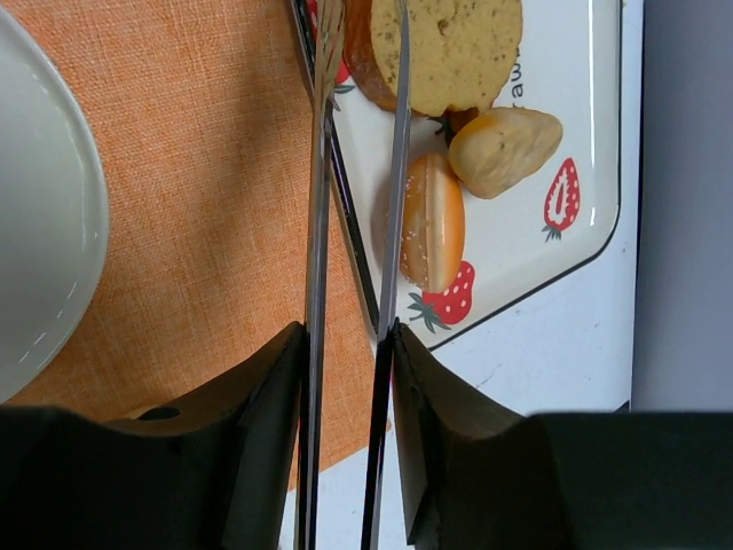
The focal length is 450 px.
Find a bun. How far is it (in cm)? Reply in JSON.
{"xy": [433, 228], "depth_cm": 25.6}
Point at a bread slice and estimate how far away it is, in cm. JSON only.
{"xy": [505, 143], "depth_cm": 23.4}
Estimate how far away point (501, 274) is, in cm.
36.0
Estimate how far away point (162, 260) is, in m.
0.224
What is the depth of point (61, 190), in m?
0.190
